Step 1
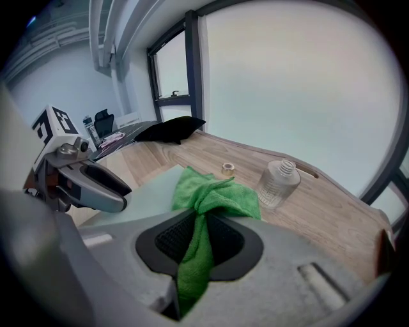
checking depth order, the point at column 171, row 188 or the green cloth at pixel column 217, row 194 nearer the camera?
the green cloth at pixel column 217, row 194

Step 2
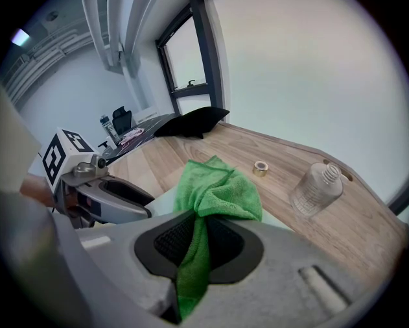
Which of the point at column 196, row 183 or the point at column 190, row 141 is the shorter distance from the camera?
the point at column 196, row 183

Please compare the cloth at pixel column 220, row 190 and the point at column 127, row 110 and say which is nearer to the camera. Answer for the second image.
the cloth at pixel column 220, row 190

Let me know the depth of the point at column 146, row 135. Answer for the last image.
~59.5 centimeters

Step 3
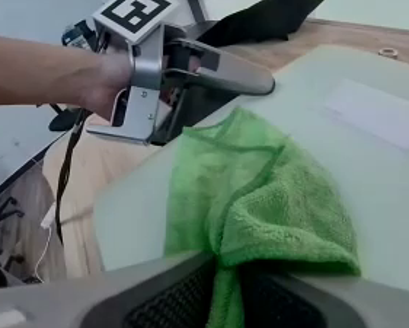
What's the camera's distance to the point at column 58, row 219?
~29.2 centimeters

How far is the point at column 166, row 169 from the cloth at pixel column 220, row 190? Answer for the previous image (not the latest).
~20.7 centimeters

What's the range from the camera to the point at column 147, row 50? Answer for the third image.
~17.1 centimeters

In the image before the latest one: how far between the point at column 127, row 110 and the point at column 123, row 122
~27.2 centimeters

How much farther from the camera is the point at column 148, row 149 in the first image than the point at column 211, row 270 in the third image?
27.1 centimeters

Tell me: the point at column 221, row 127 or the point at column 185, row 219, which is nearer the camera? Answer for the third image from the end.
the point at column 185, row 219

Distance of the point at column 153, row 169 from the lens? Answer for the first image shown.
~27.3 centimeters

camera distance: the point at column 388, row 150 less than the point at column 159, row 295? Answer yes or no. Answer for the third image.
no

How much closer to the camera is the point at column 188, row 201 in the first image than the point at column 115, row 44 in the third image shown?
7.2 centimeters

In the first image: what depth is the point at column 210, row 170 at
~25.8 centimeters

